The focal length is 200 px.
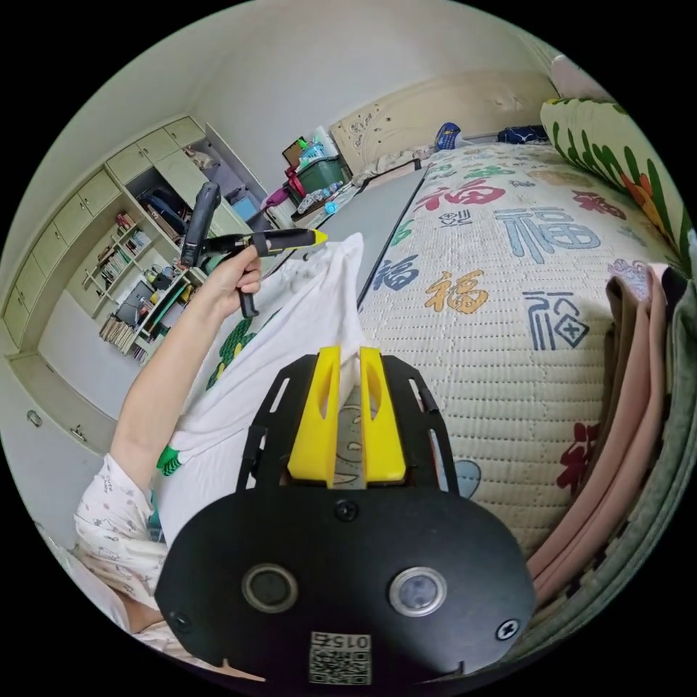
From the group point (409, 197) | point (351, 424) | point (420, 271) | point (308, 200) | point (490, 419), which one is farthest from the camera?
point (308, 200)

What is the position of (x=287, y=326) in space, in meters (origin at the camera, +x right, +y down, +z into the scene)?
(-0.114, -0.051, 0.369)

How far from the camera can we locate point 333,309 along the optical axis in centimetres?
31.8

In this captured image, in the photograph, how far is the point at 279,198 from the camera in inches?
76.88

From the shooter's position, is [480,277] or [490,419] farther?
[480,277]

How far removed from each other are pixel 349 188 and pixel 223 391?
196.7 cm

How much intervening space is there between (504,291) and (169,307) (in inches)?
125.57

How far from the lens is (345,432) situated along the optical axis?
8.12 inches

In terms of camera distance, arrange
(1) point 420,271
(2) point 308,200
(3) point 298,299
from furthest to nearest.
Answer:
(2) point 308,200 > (3) point 298,299 > (1) point 420,271

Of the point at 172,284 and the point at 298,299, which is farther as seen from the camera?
the point at 172,284

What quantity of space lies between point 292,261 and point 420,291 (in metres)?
0.566

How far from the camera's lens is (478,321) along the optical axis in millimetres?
189

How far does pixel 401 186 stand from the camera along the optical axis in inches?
27.83

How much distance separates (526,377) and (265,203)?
2.925m

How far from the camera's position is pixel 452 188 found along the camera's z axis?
0.440 meters

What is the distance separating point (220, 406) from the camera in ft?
1.143

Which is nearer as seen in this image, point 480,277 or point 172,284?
point 480,277

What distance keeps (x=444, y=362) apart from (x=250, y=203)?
3639mm

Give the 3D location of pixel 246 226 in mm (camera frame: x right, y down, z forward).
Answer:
(-1481, -1840, 2433)

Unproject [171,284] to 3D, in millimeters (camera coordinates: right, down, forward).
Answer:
(-2253, -887, 1949)

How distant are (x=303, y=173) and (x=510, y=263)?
236.7cm

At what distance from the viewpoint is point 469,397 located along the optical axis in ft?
0.517

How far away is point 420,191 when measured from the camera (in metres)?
0.549
